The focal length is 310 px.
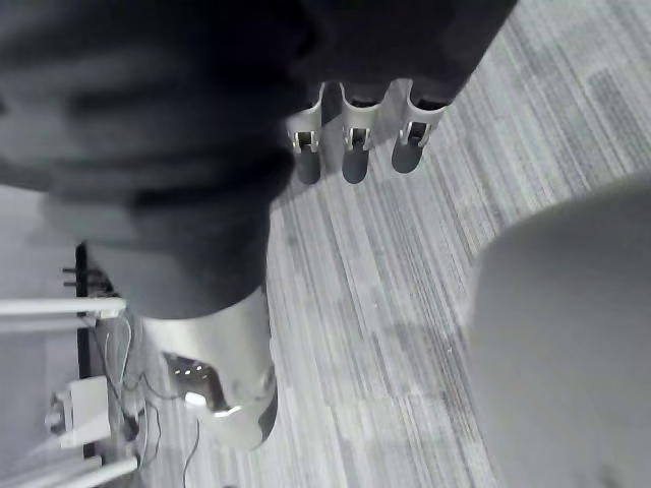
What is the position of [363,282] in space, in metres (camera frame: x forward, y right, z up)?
(0.787, 0.119, -0.069)

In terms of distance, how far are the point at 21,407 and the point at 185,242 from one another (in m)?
2.012

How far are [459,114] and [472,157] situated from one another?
0.113 meters

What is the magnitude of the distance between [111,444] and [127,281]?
189.7cm

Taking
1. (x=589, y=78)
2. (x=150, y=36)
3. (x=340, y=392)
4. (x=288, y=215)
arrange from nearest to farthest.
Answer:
(x=150, y=36), (x=589, y=78), (x=340, y=392), (x=288, y=215)

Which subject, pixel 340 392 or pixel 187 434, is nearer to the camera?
pixel 340 392

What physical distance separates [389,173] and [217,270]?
2.576ft

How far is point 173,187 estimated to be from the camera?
1.93 inches

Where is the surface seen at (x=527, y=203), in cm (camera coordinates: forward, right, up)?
(59.8, 41.2, 10.1)

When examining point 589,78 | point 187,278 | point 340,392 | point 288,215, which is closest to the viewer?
point 187,278

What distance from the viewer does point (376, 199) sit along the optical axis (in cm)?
79.8

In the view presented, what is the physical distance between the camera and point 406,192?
75.2 cm

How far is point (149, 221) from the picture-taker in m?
0.052

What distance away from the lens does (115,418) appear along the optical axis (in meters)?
1.462

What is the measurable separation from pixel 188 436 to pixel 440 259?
1.075 metres

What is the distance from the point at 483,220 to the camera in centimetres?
64.0

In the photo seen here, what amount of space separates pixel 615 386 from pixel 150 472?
61.61 inches

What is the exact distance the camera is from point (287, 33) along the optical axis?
40mm

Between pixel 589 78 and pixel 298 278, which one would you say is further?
pixel 298 278

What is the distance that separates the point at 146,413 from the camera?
1.302 meters

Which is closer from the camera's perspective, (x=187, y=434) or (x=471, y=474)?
(x=471, y=474)

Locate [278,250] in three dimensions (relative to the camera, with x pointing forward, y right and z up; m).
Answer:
(0.986, -0.126, 0.015)

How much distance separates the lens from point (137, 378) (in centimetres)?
138.9
